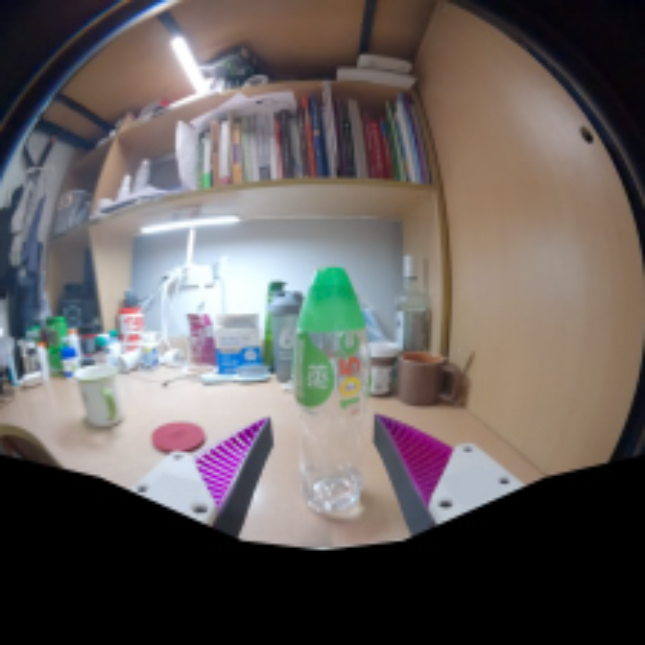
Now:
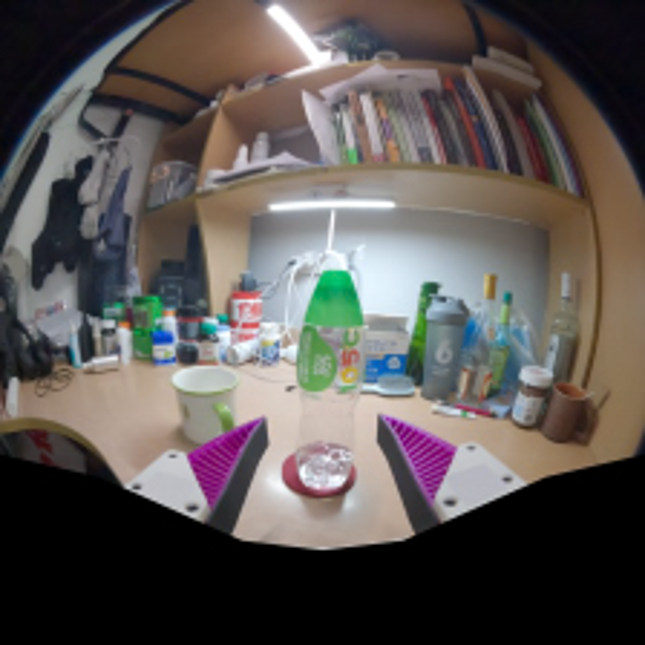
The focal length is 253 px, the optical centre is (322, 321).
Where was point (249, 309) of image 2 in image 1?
[132, 322]
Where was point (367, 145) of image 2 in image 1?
[216, 170]
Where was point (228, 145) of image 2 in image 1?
[118, 173]
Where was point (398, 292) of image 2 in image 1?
[257, 294]
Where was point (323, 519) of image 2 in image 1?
hidden
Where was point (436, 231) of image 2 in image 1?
[288, 237]
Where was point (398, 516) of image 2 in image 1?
hidden
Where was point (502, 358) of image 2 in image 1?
hidden
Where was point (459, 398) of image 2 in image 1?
hidden
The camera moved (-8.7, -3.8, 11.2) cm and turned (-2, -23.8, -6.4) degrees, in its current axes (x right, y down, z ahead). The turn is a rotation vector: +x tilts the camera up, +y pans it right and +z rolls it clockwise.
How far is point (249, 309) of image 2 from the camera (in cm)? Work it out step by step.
Same point in image 1: (132, 322)
Lens distortion: too large to triangulate
Depth by eye ≈ 73.5 cm
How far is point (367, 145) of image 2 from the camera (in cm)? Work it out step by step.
Same point in image 1: (216, 170)
Lens distortion: too large to triangulate
Depth by eye ≈ 41.6 cm
